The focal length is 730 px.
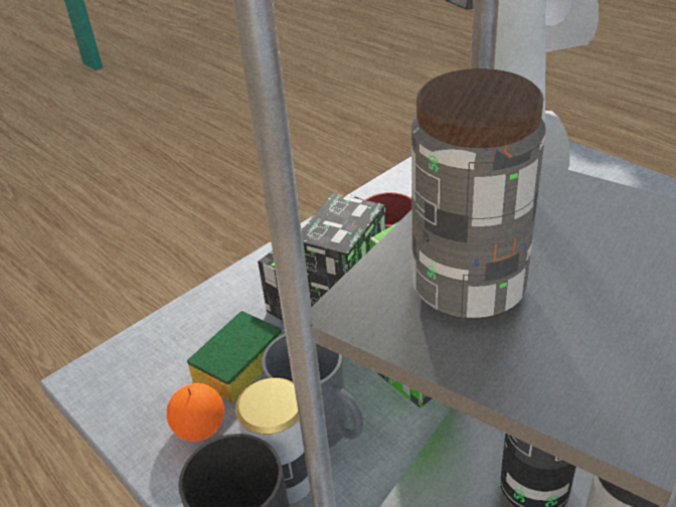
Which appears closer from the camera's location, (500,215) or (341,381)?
(500,215)

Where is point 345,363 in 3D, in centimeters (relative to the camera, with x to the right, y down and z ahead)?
(0.9, 13.2, 87.3)

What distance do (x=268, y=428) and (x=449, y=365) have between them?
277 mm

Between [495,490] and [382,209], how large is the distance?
0.329 meters

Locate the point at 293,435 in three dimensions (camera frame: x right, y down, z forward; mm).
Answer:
(-41, 166, 667)

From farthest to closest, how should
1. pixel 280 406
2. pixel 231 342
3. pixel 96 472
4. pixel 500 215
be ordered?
pixel 96 472
pixel 231 342
pixel 280 406
pixel 500 215

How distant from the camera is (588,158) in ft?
3.901

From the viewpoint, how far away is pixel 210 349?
85.5 cm

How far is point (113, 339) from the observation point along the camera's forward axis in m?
0.933

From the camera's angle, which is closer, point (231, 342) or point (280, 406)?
point (280, 406)

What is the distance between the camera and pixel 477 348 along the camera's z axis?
43.4cm

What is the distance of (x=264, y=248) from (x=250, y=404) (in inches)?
16.24

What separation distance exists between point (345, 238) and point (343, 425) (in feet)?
0.661

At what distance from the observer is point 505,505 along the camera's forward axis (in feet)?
2.288

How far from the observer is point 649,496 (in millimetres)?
363

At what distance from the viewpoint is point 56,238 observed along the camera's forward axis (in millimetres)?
2376

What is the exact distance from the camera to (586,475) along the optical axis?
0.717 m
